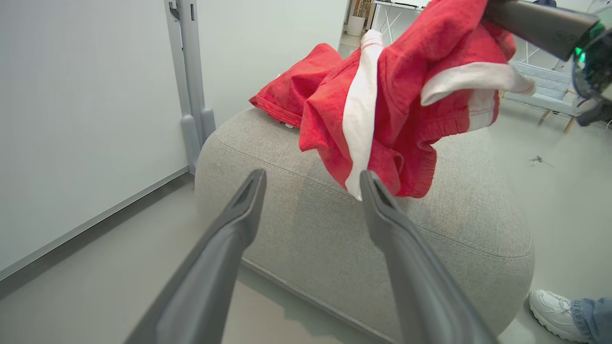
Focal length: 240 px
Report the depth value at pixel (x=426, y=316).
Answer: Approximately 5.3 centimeters.
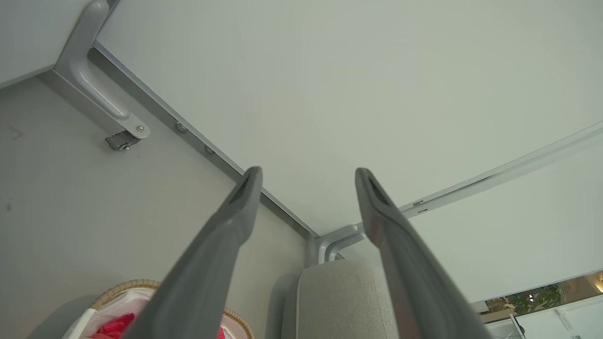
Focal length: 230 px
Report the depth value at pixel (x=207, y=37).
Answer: Approximately 49.6 centimeters.
